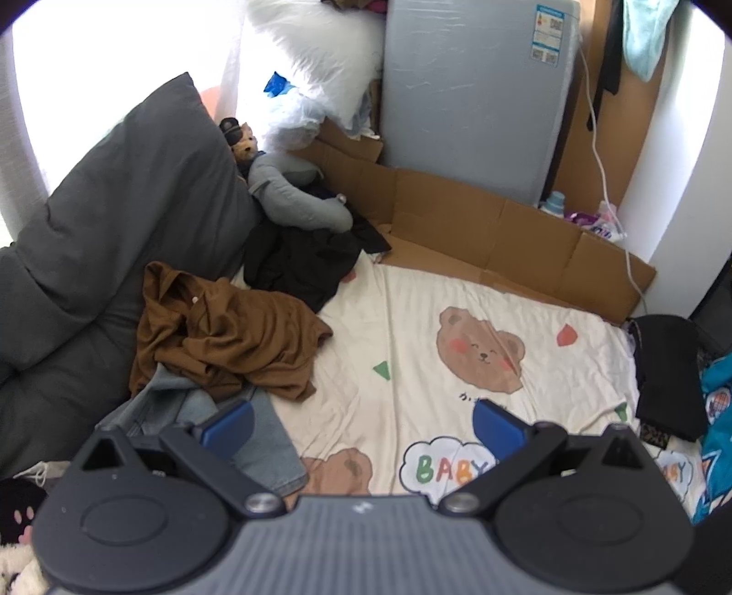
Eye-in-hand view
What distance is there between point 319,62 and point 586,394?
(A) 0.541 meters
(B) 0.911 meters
B
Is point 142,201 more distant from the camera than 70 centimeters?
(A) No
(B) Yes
A
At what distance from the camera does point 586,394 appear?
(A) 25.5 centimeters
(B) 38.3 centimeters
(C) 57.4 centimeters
C
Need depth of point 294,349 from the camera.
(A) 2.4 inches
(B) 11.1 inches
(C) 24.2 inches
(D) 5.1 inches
C
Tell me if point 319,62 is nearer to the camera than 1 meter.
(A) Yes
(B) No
A
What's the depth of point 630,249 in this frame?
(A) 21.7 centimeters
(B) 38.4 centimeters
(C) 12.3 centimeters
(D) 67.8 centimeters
D
